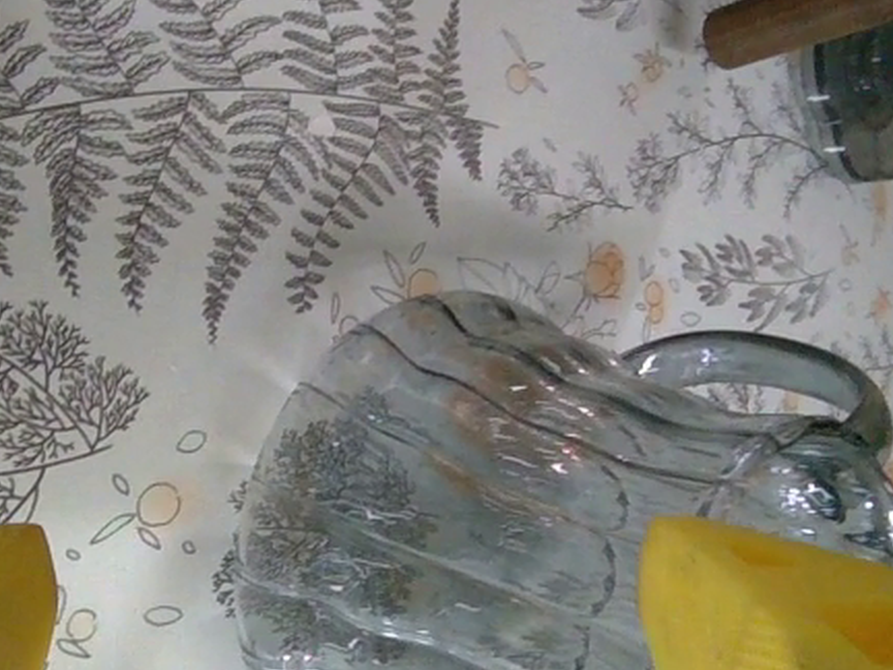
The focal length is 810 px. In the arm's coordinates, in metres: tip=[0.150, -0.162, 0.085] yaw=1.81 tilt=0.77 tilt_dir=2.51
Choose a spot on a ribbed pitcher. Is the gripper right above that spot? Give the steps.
Ribbed pitcher: pixel (490, 530)
Going straight down, the gripper lands at: (110, 449)
Error right in the image ≈ 0.049 m
Error up in the image ≈ -0.012 m
Image right, in the arm's axes = (cos(yaw), sin(yaw)) = (cos(1.81), sin(1.81)) = (-0.237, 0.972)
Image up, in the arm's axes = (-sin(yaw), cos(yaw)) = (-0.972, -0.237)
Move = error right × image right + error up × image up = 0.049 × (-0.237, 0.972) + (-0.012) × (-0.972, -0.237) = (0.000, 0.050) m
Goal = tip + move = (0.150, -0.162) + (0.000, 0.050) = (0.150, -0.112) m
Distance to move = √(0.000² + 0.050²) = 0.050 m
Lined up (within 0.02 m)? 0.050 ≥ 0.02, so no
